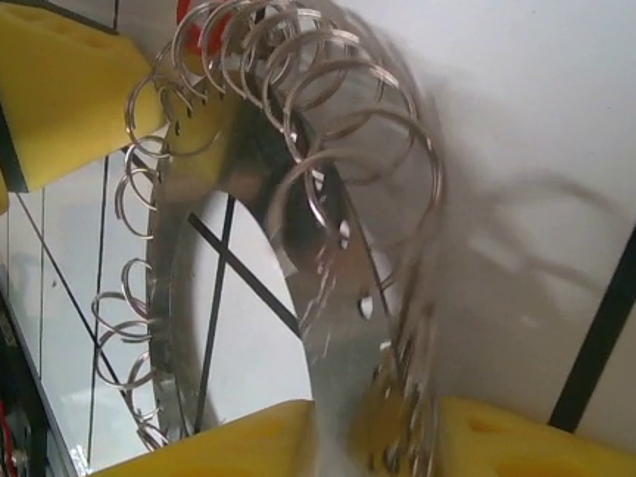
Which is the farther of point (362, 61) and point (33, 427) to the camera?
point (33, 427)

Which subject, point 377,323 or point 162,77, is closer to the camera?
point 377,323

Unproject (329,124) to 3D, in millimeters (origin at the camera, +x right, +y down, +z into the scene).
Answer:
(2, -21, 108)

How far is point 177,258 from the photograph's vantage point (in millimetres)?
181

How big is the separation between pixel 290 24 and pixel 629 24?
0.219ft

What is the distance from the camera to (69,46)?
0.542 feet

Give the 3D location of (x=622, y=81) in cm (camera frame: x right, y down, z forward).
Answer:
(3.8, -2.0, 6.9)

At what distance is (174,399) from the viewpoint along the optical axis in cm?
19.1

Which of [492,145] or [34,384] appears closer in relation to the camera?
[492,145]

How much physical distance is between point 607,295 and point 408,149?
0.132 feet

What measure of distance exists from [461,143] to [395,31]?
0.025 m

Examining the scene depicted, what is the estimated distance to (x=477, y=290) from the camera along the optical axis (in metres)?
0.091

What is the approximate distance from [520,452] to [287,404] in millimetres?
34

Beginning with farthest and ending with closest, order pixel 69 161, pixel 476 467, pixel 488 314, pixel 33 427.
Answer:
1. pixel 33 427
2. pixel 69 161
3. pixel 488 314
4. pixel 476 467

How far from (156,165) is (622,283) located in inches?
5.47

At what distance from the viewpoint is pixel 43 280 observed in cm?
34.9

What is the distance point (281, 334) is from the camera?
14.0cm

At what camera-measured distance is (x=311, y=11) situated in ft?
0.378

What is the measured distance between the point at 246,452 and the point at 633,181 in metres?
0.059

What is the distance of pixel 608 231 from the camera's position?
7.3cm

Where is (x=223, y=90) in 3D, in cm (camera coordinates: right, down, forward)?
(-2.1, -3.2, 12.7)

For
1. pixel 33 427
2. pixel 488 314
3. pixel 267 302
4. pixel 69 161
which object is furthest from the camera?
pixel 33 427

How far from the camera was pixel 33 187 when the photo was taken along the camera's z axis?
0.193m
